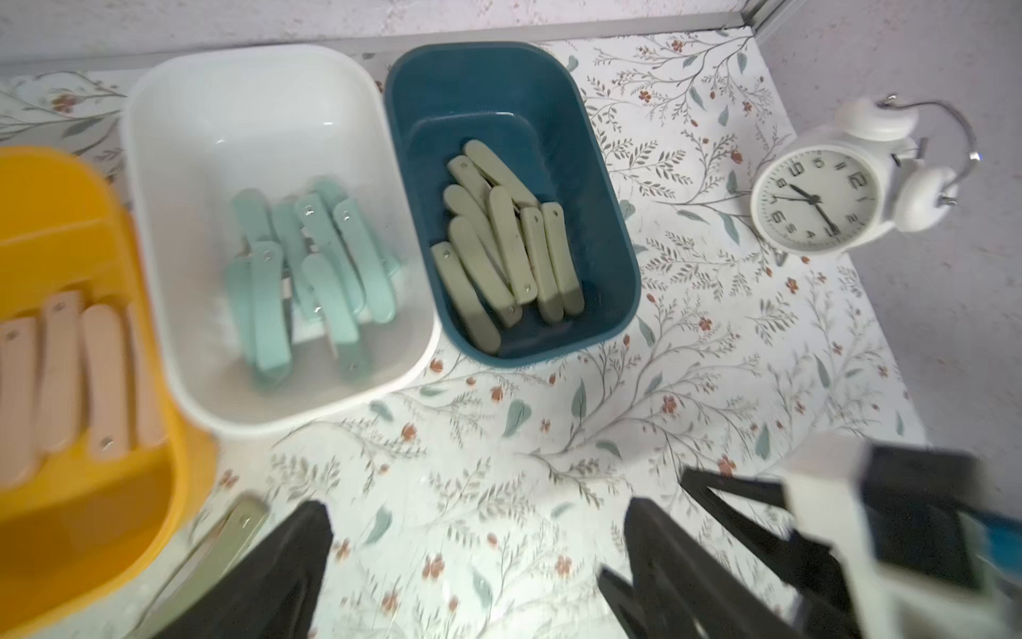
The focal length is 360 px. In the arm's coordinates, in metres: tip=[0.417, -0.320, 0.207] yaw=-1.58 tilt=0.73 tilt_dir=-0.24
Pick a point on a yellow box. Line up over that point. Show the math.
Yellow box: pixel (66, 497)
Going straight down, the gripper lands at: (438, 447)
Error right in the image ≈ -0.243 m
Error up in the image ≈ -0.025 m
Image right, in the arm's axes = (cos(yaw), sin(yaw)) = (cos(-1.58), sin(-1.58)) = (-0.009, -1.000)
Image up, in the arm's axes = (-sin(yaw), cos(yaw)) = (1.000, -0.009)
Move = error right · image right + error up · image up = -0.243 · (-0.009, -1.000) + (-0.025) · (1.000, -0.009) = (-0.023, 0.243) m
Target = tip + move = (0.417, -0.320) + (-0.023, 0.243) = (0.394, -0.077) m
Length of the move = √((-0.023)² + 0.243²) = 0.244 m
Lined up before moving (within 0.02 m)? 0.244 ≥ 0.02, so no
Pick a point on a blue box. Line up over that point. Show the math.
Blue box: pixel (497, 83)
Going straight down, the gripper lands at: (438, 447)
Error right in the image ≈ 0.041 m
Error up in the image ≈ 0.286 m
Image right, in the arm's axes = (cos(yaw), sin(yaw)) = (cos(-1.58), sin(-1.58)) = (-0.009, -1.000)
Image up, in the arm's axes = (-sin(yaw), cos(yaw)) = (1.000, -0.009)
Move = error right · image right + error up · image up = 0.041 · (-0.009, -1.000) + 0.286 · (1.000, -0.009) = (0.286, -0.044) m
Target = tip + move = (0.417, -0.320) + (0.286, -0.044) = (0.703, -0.364) m
Length of the move = √(0.286² + (-0.044)²) = 0.289 m
Lined up before moving (within 0.02 m)? 0.289 ≥ 0.02, so no
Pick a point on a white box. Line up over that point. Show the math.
White box: pixel (248, 111)
Going straight down, the gripper lands at: (438, 447)
Error right in the image ≈ -0.150 m
Error up in the image ≈ 0.234 m
Image right, in the arm's axes = (cos(yaw), sin(yaw)) = (cos(-1.58), sin(-1.58)) = (-0.009, -1.000)
Image up, in the arm's axes = (-sin(yaw), cos(yaw)) = (1.000, -0.009)
Move = error right · image right + error up · image up = -0.150 · (-0.009, -1.000) + 0.234 · (1.000, -0.009) = (0.235, 0.148) m
Target = tip + move = (0.417, -0.320) + (0.235, 0.148) = (0.652, -0.172) m
Length of the move = √(0.235² + 0.148²) = 0.278 m
Lined up before moving (within 0.02 m)? 0.278 ≥ 0.02, so no
